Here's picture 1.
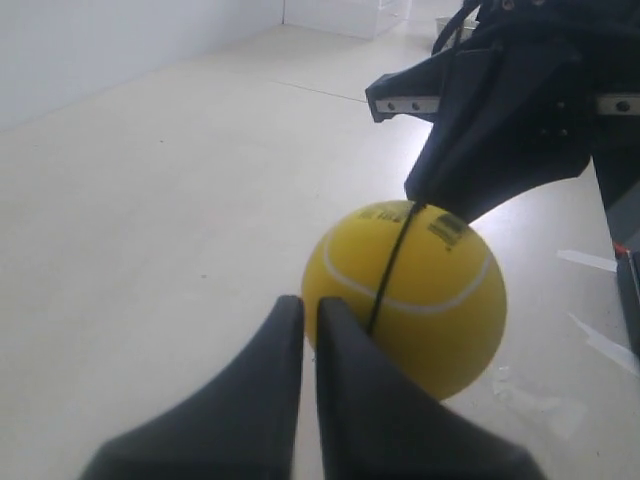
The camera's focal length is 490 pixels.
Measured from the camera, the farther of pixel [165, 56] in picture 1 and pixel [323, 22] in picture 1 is pixel [323, 22] in picture 1.
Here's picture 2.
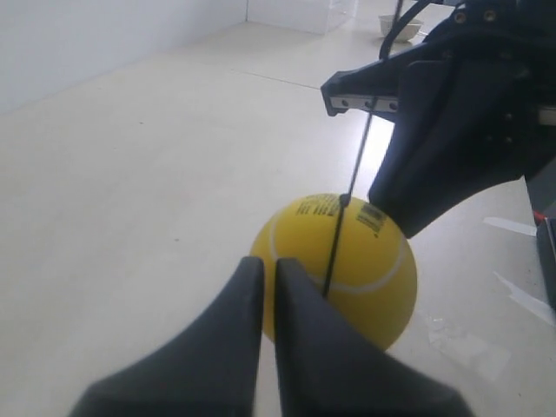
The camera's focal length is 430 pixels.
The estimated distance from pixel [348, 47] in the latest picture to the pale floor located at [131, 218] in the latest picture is 30 inches.
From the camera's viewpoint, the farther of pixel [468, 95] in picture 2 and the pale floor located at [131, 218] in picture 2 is the pale floor located at [131, 218] in picture 2.
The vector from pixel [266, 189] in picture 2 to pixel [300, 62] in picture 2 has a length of 19 inches.
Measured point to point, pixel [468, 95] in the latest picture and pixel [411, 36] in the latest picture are 42 inches apart.
